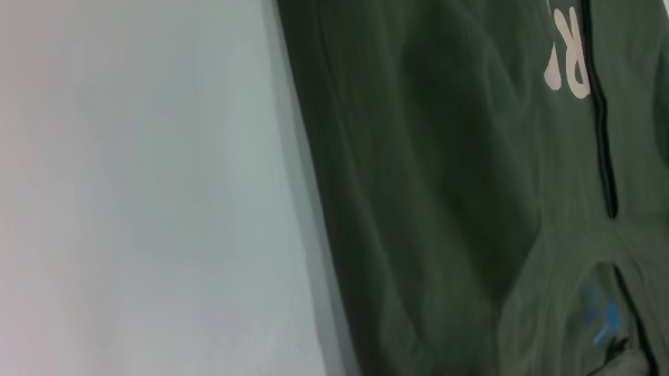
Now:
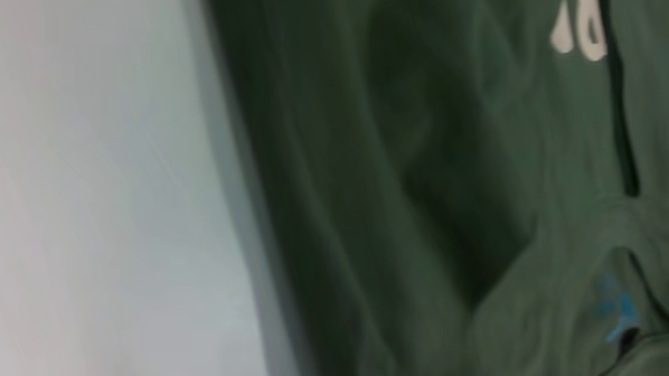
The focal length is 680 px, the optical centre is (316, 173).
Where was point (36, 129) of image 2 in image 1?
[167, 117]
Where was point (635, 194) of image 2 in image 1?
[614, 216]
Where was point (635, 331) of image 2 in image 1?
[619, 339]
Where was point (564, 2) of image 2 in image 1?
[554, 47]
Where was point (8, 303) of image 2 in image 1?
[147, 244]
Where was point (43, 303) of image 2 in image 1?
[169, 247]
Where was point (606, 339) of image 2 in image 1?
[593, 341]
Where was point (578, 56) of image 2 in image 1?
[567, 93]
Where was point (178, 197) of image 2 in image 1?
[259, 179]
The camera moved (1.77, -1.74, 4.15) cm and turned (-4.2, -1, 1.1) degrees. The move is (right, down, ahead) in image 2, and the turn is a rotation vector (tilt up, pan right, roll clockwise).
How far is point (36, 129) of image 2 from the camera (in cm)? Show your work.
Match in image 1: (167, 117)
Lens distortion: small
Without the rotation = (167, 117) rotated by (4.2, 1, -1.1) degrees = (177, 70)
Shift in x = 177 - 36 = 141 px
Pixels from centre = 177 - 316 = -139 px
Depth = (focal length × move right - pixels from centre × move ahead) / shift = (680 × 1.77 - (-139) × 4.15) / 141 = (1203.6 - (-576.85)) / 141 = 1780.45 / 141 = 12.6 cm
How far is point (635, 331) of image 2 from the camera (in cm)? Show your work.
Match in image 1: (619, 339)
Lens distortion: small
Without the rotation = (619, 339) rotated by (4.2, 1, -1.1) degrees = (631, 282)
Shift in y = 282 - 331 = -49 px
Pixels from centre = 282 - 173 = 109 px
Depth = (focal length × move down - pixels from centre × move ahead) / shift = (680 × (-1.74) - 109 × 4.15) / (-49) = (-1183.2 - 452.35) / (-49) = -1635.55 / (-49) = 33.4 cm
